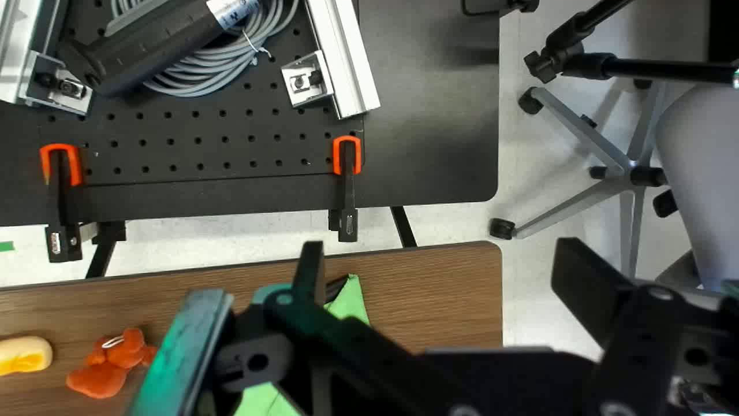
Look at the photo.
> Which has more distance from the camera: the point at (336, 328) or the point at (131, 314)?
the point at (131, 314)
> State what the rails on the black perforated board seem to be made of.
They seem to be made of silvery metal, probably aluminium.
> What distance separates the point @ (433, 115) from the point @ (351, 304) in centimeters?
22.7 centimeters
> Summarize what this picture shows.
A robot gripper is seen over a wood-grain table with a green item, an orange plush-looking item and a yellow object, next to a black table with a clamped perforated board, a coil of grey cable and metal rails, with a wheeled chair to the right.
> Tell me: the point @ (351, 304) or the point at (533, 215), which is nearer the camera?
the point @ (351, 304)
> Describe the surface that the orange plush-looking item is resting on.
It is resting on a brown tabletop with a wood-grain look.
